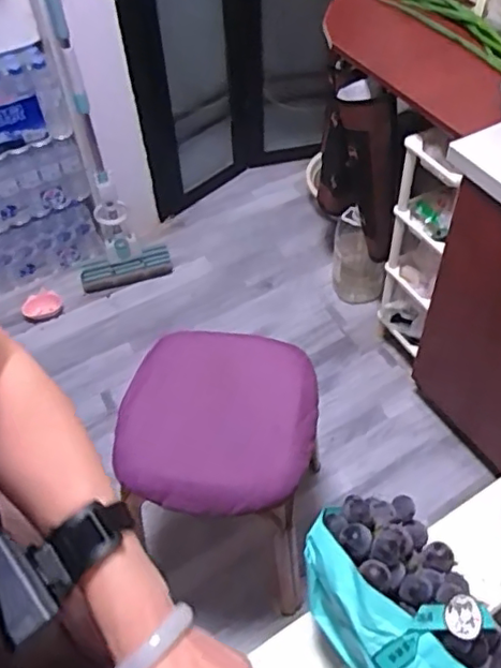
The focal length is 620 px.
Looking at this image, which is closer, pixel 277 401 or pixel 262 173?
pixel 277 401

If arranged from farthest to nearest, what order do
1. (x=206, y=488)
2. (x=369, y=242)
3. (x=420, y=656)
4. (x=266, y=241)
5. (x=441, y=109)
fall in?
(x=266, y=241) → (x=369, y=242) → (x=441, y=109) → (x=206, y=488) → (x=420, y=656)

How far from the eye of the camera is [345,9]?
1401 millimetres

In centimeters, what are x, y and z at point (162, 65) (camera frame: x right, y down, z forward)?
(-24.8, -75.4, 168.7)

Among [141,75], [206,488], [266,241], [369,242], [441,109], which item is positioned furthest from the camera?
[266,241]

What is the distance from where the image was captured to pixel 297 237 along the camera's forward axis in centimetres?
195.8

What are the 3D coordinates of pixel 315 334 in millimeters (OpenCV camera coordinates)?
(187, -4, 1767)

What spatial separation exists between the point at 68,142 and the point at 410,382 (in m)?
1.109

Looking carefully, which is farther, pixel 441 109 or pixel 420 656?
pixel 441 109

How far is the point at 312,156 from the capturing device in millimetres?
2140

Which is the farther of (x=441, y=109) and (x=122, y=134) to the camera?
(x=122, y=134)

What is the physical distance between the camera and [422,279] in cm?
146.9

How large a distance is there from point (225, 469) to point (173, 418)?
5.06 inches

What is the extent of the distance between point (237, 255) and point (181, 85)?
1.774ft

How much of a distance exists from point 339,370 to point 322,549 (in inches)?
46.32

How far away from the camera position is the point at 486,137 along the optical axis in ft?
3.480

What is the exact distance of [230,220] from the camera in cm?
204.3

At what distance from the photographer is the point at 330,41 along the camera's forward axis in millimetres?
1311

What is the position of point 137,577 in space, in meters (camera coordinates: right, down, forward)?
(-0.073, 0.157, 0.436)

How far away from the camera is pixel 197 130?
1910mm

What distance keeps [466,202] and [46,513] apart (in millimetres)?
938

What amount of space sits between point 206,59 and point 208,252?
1.959 ft

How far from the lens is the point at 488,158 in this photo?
103.1 centimetres
